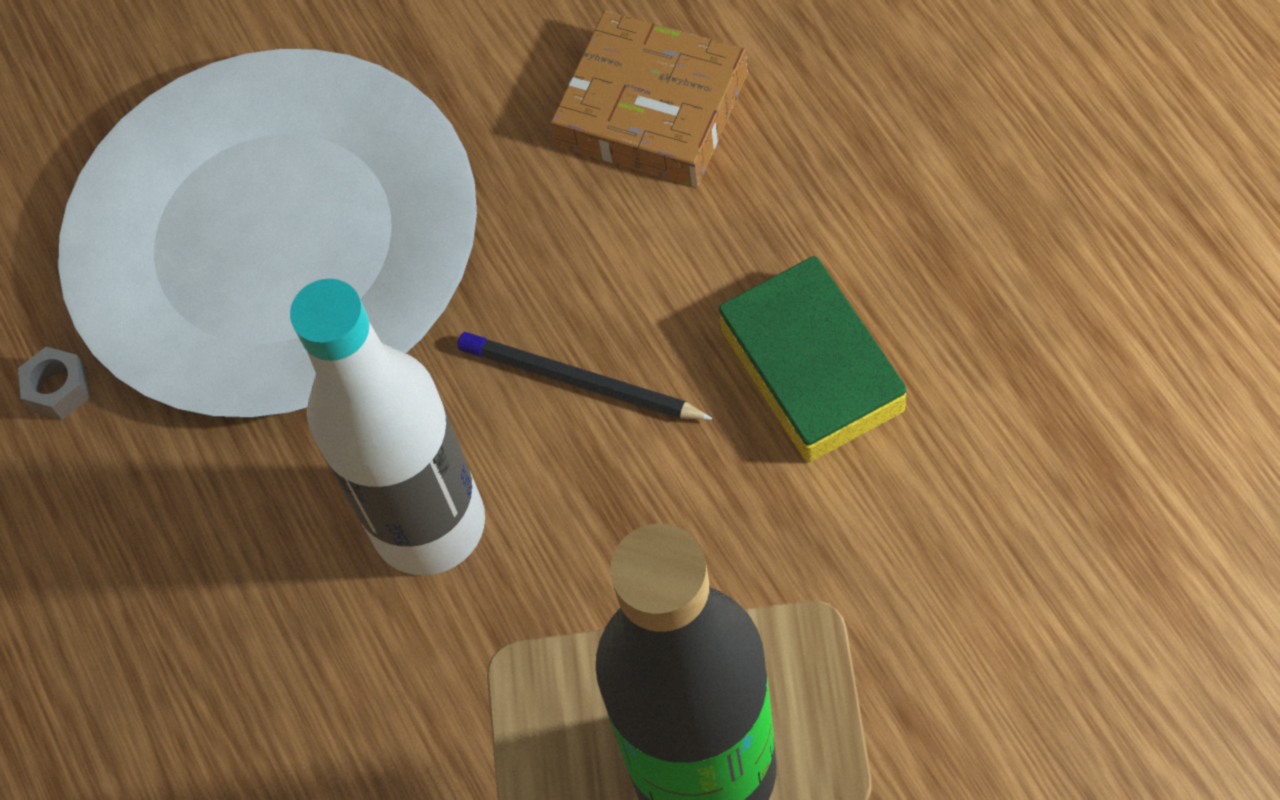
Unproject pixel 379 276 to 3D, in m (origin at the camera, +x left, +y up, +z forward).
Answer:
(0.142, 0.067, 1.119)

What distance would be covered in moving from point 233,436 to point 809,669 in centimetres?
37.8

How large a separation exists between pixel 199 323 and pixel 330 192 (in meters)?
0.10

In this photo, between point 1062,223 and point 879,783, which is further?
point 1062,223

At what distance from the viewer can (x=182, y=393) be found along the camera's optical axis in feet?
3.56

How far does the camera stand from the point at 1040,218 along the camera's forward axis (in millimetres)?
1103

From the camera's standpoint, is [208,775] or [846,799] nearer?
[846,799]

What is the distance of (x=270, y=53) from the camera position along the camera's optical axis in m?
1.18

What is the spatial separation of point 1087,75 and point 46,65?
0.60 m

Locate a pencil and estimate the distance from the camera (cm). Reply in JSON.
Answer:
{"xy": [578, 377], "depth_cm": 107.6}

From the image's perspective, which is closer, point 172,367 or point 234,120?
point 172,367

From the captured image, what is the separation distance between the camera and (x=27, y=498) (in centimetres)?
108.5

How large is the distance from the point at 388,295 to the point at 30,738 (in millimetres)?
293

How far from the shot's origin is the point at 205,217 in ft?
3.76

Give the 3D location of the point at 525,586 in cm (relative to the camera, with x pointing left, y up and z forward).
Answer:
(5.8, -9.4, 103.8)

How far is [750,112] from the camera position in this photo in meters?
1.15

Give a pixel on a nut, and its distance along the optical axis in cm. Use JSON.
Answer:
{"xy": [46, 369], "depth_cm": 110.9}

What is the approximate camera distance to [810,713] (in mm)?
855

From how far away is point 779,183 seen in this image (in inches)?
44.38
